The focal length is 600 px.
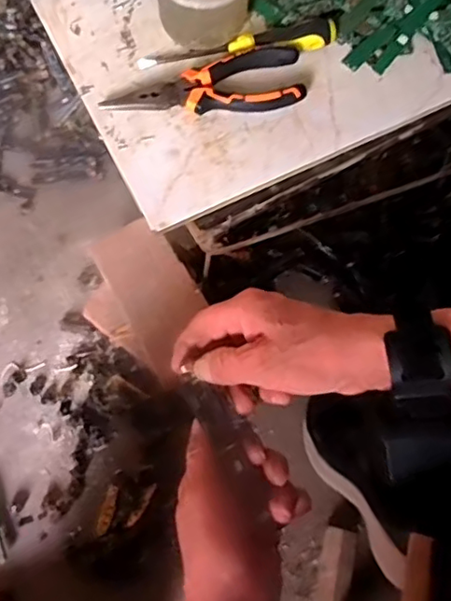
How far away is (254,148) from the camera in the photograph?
1.504ft

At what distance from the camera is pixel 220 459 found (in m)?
0.407

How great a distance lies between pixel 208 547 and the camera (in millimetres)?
371

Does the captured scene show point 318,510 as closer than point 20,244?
Yes

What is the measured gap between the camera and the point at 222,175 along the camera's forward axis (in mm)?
447

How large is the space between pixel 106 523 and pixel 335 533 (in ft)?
0.910

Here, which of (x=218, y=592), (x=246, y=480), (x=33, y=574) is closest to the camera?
(x=218, y=592)

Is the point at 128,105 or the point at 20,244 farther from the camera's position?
the point at 20,244

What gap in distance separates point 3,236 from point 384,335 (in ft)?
2.263

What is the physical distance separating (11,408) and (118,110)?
501 mm

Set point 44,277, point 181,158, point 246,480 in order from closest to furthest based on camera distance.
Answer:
1. point 246,480
2. point 181,158
3. point 44,277

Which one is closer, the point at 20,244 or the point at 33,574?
the point at 33,574

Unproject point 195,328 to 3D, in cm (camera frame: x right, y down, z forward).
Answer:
(-2.1, 1.8, 42.0)

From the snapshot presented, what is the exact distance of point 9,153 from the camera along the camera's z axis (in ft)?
3.030

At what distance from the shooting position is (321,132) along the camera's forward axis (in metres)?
0.469

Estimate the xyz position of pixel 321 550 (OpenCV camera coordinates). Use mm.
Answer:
(111, 294, 768)

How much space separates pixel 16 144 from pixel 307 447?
24.86 inches

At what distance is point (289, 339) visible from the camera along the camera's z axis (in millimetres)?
367

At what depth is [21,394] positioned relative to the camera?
31.87 inches

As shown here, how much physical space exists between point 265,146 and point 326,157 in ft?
0.157

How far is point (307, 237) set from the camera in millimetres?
893

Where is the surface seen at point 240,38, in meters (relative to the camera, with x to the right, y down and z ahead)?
(0.012, -0.212, 0.470)

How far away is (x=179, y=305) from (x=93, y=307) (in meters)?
0.136
